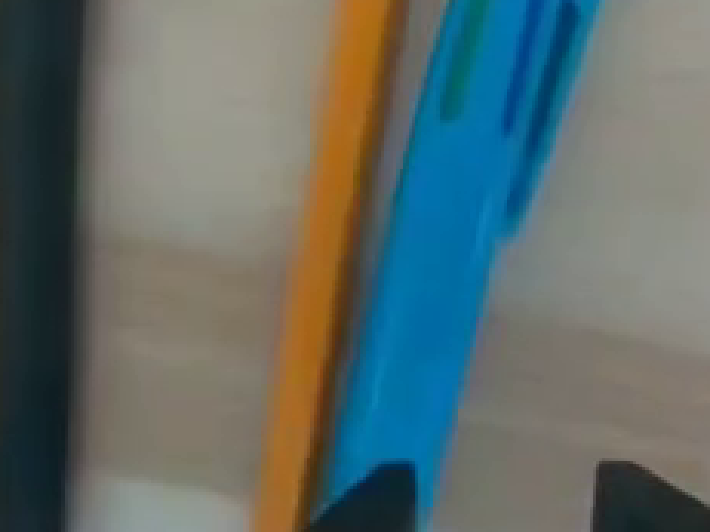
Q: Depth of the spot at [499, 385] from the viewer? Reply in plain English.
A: From the viewpoint of this photo, the spot at [499, 385] is 5.3 in away.
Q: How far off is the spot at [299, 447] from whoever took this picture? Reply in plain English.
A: The distance from the camera to the spot at [299, 447] is 5.3 in.
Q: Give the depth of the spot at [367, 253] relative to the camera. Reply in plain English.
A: The distance between the camera and the spot at [367, 253] comes out to 5.1 in.
